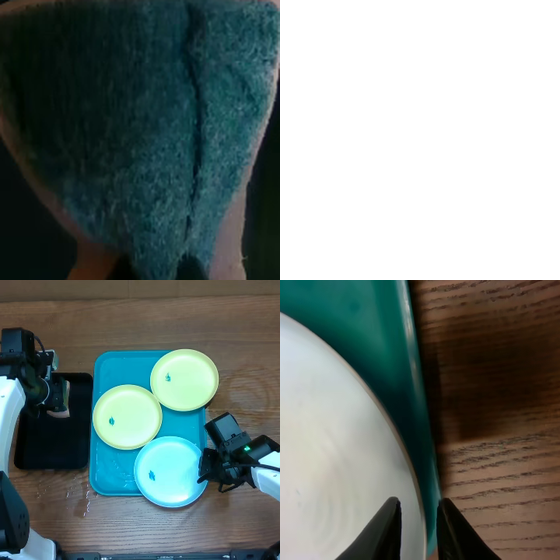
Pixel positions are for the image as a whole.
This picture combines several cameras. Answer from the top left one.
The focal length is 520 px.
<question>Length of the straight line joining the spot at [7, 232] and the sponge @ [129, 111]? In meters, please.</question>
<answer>0.140 meters.</answer>
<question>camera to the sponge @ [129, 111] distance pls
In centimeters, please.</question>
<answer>9.0 centimeters.</answer>
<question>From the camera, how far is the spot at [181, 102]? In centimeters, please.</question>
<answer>9.1 centimeters.</answer>
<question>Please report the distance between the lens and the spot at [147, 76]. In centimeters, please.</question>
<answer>9.0 centimeters.</answer>
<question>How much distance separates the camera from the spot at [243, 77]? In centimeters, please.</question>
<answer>9.5 centimeters.</answer>
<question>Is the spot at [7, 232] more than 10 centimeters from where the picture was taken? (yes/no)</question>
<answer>Yes.</answer>
